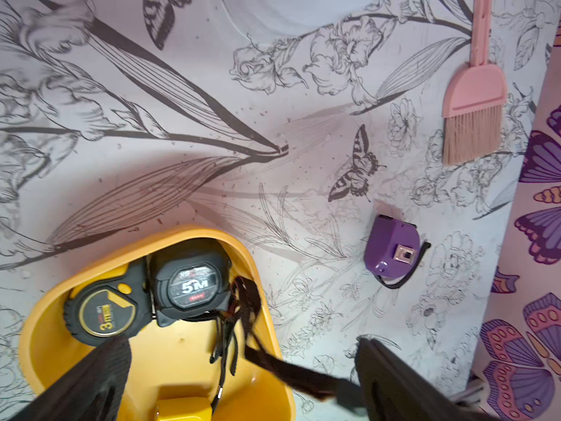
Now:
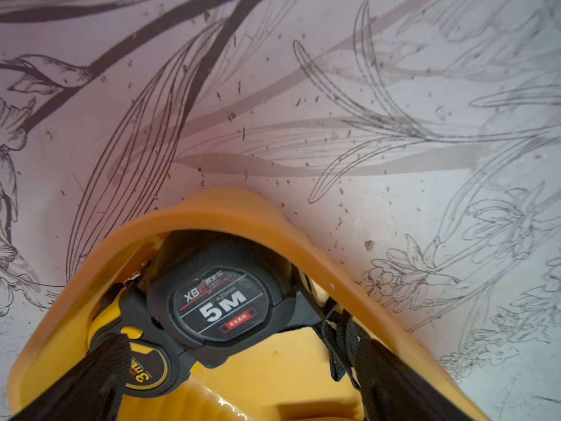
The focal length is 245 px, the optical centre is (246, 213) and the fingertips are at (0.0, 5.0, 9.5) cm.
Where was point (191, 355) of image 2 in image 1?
[153, 315]
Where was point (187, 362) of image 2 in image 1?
[145, 321]
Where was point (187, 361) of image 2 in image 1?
[145, 321]
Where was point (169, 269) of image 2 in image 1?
[185, 256]
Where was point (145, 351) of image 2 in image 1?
[123, 305]
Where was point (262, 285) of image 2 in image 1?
[218, 281]
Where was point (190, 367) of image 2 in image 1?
[143, 325]
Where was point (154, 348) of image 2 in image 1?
[132, 304]
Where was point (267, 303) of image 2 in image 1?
[215, 291]
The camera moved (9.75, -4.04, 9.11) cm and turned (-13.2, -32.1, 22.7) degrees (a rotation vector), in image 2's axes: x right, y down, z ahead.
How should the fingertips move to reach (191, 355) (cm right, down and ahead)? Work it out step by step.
In image 1: (153, 315)
Lens distortion: small
Without the rotation = (153, 315) rotated by (13.2, 32.1, -22.7) degrees = (326, 252)
Parallax in x = 326 - 191 = 135 px
Pixels from centre = 326 - 246 = 80 px
Depth = (focal length * move right - pixels from centre * move ahead) / parallax = (245 * 9.75 - 80 * 9.11) / 135 = (2388.75 - 728.8) / 135 = 1659.95 / 135 = 12.3 cm
Right of the camera: about -2.8 cm
Down from the camera: about 6.7 cm
From the fingertips = (right, down, depth) - fingertips = (-2.8, 6.7, 12.3) - (0.0, 5.0, 9.5) = (-2.8, 1.7, 2.8) cm
Would the fingertips close on that exact spot? no
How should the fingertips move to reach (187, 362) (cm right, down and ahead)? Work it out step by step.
In image 1: (145, 321)
Lens distortion: small
Without the rotation = (145, 321) rotated by (13.2, 32.1, -22.7) degrees = (321, 258)
Parallax in x = 321 - 187 = 134 px
Pixels from centre = 321 - 246 = 75 px
Depth = (focal length * move right - pixels from centre * move ahead) / parallax = (245 * 9.75 - 75 * 9.11) / 134 = (2388.75 - 683.25) / 134 = 1705.5 / 134 = 12.7 cm
Right of the camera: about -3.1 cm
Down from the camera: about 7.2 cm
From the fingertips = (right, down, depth) - fingertips = (-3.1, 7.2, 12.7) - (0.0, 5.0, 9.5) = (-3.1, 2.2, 3.2) cm
Would the fingertips close on that exact spot? no
